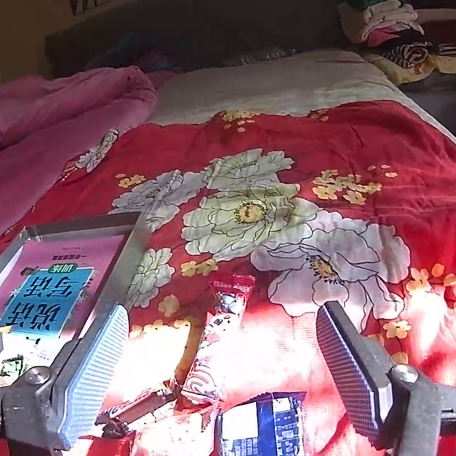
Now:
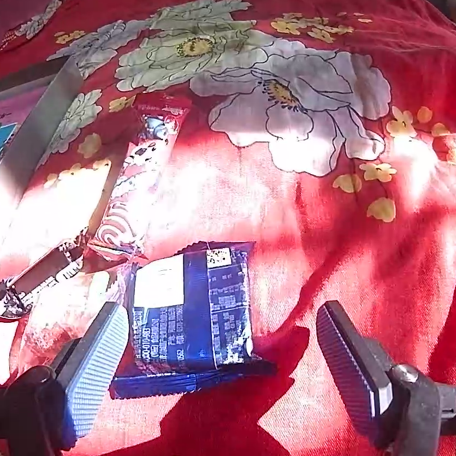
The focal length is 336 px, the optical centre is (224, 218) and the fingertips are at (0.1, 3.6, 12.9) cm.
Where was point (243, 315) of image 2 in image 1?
[298, 443]
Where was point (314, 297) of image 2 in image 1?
[346, 429]
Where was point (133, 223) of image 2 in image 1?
[214, 377]
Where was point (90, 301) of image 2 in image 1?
[189, 434]
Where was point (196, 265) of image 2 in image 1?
[266, 410]
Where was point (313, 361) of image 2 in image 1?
out of view
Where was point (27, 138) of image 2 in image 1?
[111, 291]
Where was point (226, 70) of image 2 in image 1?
[280, 245]
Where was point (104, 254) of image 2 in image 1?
[191, 398]
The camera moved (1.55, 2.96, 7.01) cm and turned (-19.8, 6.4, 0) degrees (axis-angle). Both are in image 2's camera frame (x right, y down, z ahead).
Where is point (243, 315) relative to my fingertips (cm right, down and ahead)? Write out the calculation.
Match in image 1: (298, 443)
Lens distortion: too large to triangulate
Depth by eye ≈ 12.6 cm
Right of the camera ≈ 0.7 cm
Down from the camera ≈ 3.8 cm
Offset = (right, down, depth) - fingertips = (0.7, 3.8, 12.6) - (0.1, 3.6, 12.9) = (0.6, 0.2, -0.3) cm
Would closing now pinch that exact spot? yes
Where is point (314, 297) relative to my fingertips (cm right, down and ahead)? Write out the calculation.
Match in image 1: (346, 429)
Lens distortion: too large to triangulate
Depth by eye ≈ 13.4 cm
Right of the camera ≈ 3.8 cm
Down from the camera ≈ 3.3 cm
Offset = (right, down, depth) - fingertips = (3.8, 3.3, 13.4) - (0.1, 3.6, 12.9) = (3.7, -0.3, 0.5) cm
Would closing now pinch that exact spot? maybe
